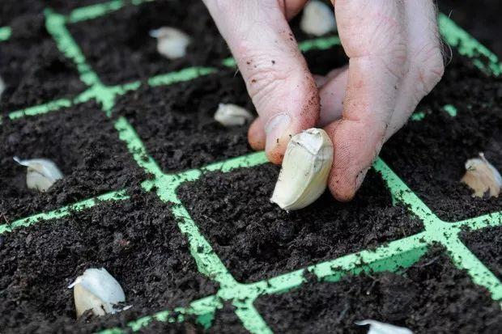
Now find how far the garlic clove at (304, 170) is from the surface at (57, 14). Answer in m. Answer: 0.219
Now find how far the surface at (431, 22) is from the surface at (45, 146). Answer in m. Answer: 0.176
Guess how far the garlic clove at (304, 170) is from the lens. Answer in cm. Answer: 39.6
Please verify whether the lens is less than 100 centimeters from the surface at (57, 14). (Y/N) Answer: Y
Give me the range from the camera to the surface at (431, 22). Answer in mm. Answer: 413
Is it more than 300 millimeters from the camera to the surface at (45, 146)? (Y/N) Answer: Y
